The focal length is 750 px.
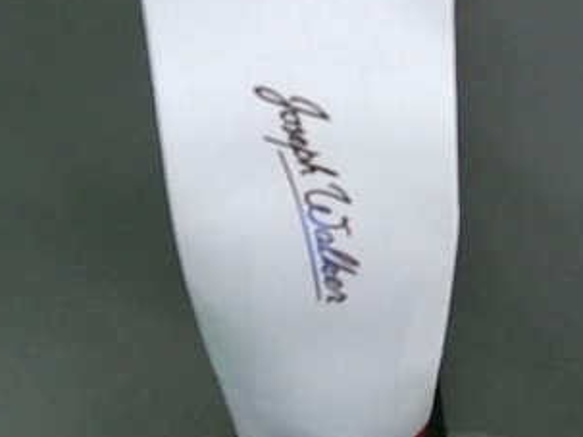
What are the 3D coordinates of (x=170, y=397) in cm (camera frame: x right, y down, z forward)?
(-3.2, 4.8, 21.6)

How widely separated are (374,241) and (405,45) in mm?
26

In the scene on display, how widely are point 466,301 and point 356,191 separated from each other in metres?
0.109

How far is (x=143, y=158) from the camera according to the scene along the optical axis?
194mm

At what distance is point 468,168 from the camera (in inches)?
7.26

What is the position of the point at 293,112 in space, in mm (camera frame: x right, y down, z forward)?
(0, -13, 95)

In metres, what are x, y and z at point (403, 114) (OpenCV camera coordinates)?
(0.014, -0.013, 0.094)

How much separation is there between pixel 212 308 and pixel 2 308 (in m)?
0.126

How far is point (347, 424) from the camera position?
109 millimetres

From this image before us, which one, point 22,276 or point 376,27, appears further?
point 22,276

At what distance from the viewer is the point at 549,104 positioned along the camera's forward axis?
177mm

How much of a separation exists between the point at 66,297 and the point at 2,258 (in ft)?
0.062

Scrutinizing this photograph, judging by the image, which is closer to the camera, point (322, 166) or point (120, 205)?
point (322, 166)

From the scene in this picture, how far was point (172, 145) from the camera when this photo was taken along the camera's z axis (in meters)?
0.097

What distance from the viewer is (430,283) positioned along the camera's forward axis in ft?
0.336

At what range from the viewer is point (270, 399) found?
109 millimetres

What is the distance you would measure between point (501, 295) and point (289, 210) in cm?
11.3

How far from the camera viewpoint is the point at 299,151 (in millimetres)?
96

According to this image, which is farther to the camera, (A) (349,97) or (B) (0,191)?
(B) (0,191)

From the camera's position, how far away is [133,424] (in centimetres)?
22.1

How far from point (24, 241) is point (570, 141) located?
14.3cm
